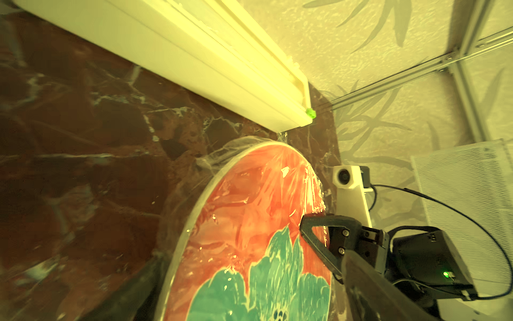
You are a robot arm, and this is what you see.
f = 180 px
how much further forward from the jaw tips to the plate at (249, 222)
approximately 50 mm
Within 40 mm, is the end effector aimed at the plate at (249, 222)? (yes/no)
yes
